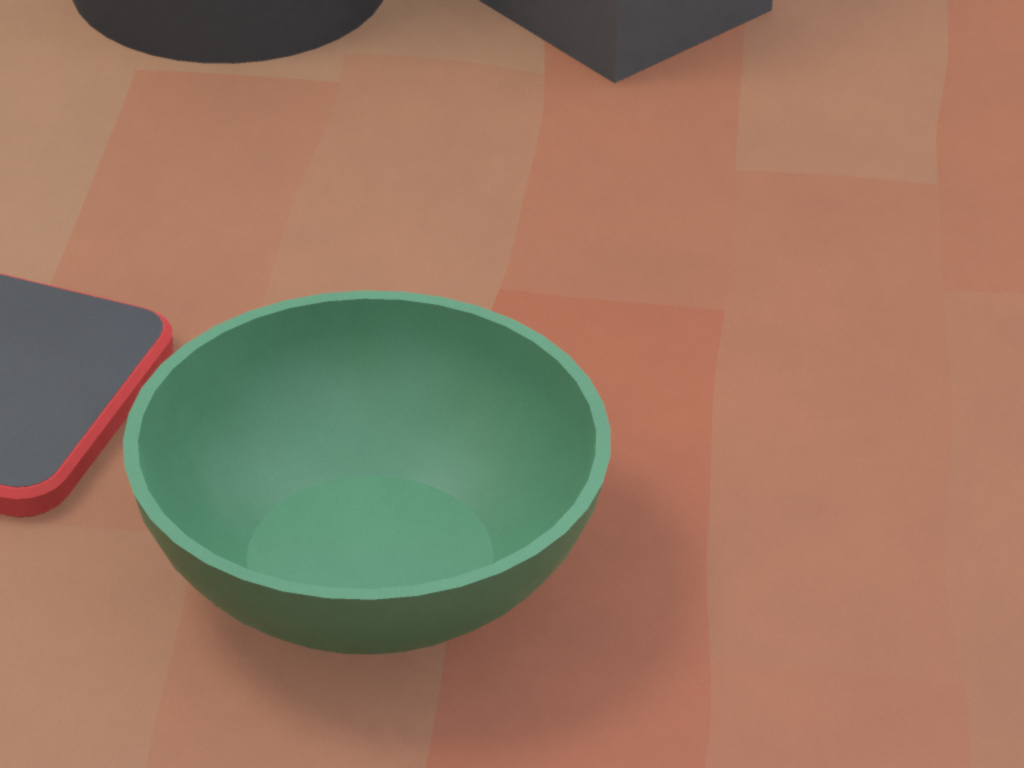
| the bowl @ (367, 467) distance to camera | 62.1 centimetres |
| depth of the spot at pixel (502, 9) | 77.8 centimetres |
| closer one (the spot at pixel (391, 383), the spot at pixel (89, 23)) | The spot at pixel (391, 383) |
| Distance (the bowl @ (367, 467), the spot at pixel (838, 584)) | 10.5 centimetres |
| the spot at pixel (966, 234) farther than the spot at pixel (298, 726) by | 13.7 centimetres |
